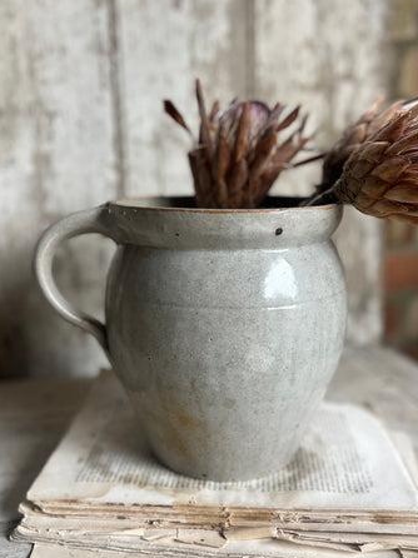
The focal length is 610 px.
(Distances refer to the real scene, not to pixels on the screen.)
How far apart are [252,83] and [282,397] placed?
52 cm

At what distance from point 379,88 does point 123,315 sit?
0.59 m

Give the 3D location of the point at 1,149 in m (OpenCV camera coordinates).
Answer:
(-0.26, -0.16, 0.78)

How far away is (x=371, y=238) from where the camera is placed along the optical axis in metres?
0.92

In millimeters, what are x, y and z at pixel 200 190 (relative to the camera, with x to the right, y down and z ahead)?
(-7, -81, 566)

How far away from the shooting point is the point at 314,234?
476 mm

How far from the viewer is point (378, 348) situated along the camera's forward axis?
93cm

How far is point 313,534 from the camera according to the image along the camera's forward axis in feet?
1.43

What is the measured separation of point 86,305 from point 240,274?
0.44 m

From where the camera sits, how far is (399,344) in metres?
1.14

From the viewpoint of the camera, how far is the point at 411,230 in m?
1.10

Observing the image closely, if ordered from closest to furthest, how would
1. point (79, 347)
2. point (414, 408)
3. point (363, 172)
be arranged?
point (363, 172) < point (414, 408) < point (79, 347)

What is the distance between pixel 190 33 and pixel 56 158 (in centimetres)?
24

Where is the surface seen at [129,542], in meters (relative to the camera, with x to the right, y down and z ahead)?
(-0.06, 0.19, 0.44)

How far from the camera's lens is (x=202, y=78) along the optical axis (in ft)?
2.71

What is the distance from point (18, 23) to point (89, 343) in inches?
16.6

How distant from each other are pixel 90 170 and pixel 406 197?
494 mm

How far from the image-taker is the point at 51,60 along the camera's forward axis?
0.78 m

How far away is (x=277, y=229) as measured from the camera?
1.48 feet

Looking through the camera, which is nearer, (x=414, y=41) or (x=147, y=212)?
(x=147, y=212)

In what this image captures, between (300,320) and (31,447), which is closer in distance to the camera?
(300,320)

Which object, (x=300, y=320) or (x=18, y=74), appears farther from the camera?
(x=18, y=74)

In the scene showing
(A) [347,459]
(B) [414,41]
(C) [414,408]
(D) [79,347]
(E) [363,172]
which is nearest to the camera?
(E) [363,172]
